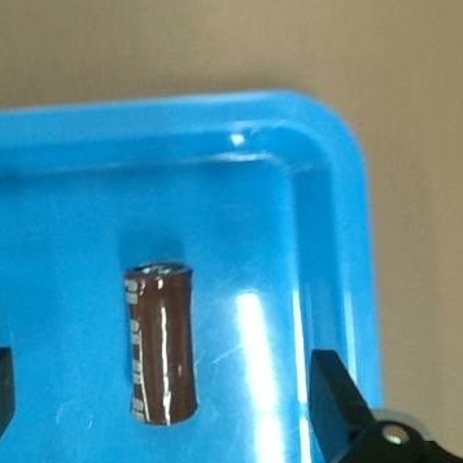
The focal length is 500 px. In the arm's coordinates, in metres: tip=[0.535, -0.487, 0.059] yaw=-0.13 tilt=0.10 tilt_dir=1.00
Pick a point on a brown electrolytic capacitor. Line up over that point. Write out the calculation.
Brown electrolytic capacitor: pixel (162, 344)
Spot straight below the gripper: (163, 345)
Offset right in the picture ≈ 0.000 m
Offset up in the picture ≈ 0.001 m
Picture right, in the arm's axes = (cos(yaw), sin(yaw)) = (cos(-0.13), sin(-0.13)) = (0.992, -0.130)
Picture up, in the arm's axes = (-sin(yaw), cos(yaw)) = (0.130, 0.992)
Move = offset right * picture right + offset up * picture up = 0.000 * (0.992, -0.130) + 0.001 * (0.130, 0.992) = (0.000, 0.001) m
Target = tip + move = (0.535, -0.487) + (0.000, 0.001) = (0.535, -0.486) m
Length of the move = sqrt(0.000^2 + 0.001^2) = 0.001 m
Lined up before the move (within 0.02 m)? 0.001 < 0.02, so yes
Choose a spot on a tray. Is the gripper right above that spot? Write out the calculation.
Tray: pixel (100, 123)
Spot straight below the gripper: (163, 345)
Offset right in the picture ≈ -0.023 m
Offset up in the picture ≈ 0.087 m
Picture right, in the arm's axes = (cos(yaw), sin(yaw)) = (cos(-0.13), sin(-0.13)) = (0.992, -0.130)
Picture up, in the arm's axes = (-sin(yaw), cos(yaw)) = (0.130, 0.992)
Move = offset right * picture right + offset up * picture up = -0.023 * (0.992, -0.130) + 0.087 * (0.130, 0.992) = (-0.012, 0.089) m
Target = tip + move = (0.535, -0.487) + (-0.012, 0.089) = (0.523, -0.398) m
Length of the move = sqrt((-0.012)^2 + 0.089^2) = 0.090 m
Lined up (within 0.02 m)? 0.090 >= 0.02, so no
